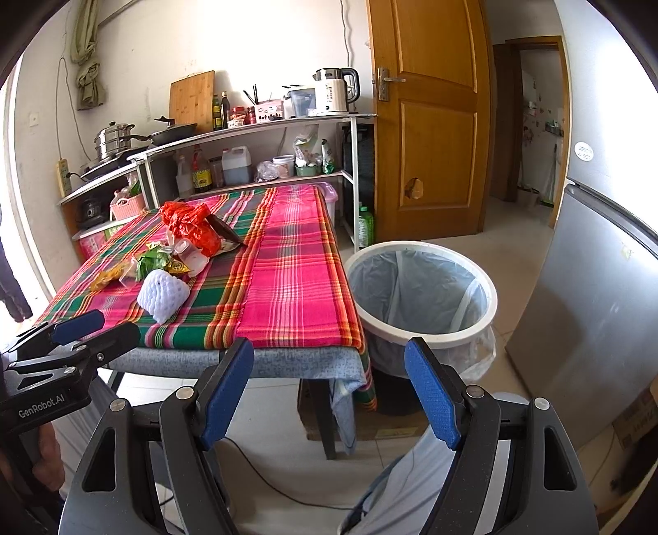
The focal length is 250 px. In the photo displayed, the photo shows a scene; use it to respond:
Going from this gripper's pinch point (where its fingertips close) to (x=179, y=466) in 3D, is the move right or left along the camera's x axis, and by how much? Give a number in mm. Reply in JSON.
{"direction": "left", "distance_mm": 37}

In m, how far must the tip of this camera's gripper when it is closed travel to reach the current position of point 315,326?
0.102

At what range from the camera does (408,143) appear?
1122 mm

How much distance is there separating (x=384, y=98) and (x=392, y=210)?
1.996ft

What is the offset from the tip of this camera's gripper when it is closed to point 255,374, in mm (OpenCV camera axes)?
(-67, 53, 86)

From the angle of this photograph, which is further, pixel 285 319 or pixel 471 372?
pixel 471 372

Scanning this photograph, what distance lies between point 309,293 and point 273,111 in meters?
1.147

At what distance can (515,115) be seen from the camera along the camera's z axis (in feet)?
5.679

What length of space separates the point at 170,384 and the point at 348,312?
0.803 meters

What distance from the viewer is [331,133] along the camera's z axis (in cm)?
134.3

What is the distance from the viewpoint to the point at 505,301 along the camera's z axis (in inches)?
38.00

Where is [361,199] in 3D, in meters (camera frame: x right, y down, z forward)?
(0.190, -0.430, 1.350)

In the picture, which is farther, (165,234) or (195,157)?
(195,157)

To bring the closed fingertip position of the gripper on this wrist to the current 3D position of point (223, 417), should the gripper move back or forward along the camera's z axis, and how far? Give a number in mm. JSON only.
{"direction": "back", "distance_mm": 57}

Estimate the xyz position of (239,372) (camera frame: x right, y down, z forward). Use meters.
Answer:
(-0.037, 0.039, 0.096)

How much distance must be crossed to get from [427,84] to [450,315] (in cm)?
120.8

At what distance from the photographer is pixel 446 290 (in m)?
0.433

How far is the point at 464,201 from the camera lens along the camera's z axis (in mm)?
1363

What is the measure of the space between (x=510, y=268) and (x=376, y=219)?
84.5 centimetres

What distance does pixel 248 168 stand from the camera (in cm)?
128.3

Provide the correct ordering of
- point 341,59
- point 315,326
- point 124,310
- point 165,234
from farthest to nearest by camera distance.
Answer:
1. point 341,59
2. point 165,234
3. point 124,310
4. point 315,326

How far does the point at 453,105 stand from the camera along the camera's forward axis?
3.341 ft

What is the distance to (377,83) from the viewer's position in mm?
926

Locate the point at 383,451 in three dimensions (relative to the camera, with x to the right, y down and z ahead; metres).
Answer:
(0.145, 0.446, 0.527)

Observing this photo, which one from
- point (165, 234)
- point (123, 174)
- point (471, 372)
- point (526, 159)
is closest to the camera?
point (471, 372)

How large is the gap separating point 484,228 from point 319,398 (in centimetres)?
182.2
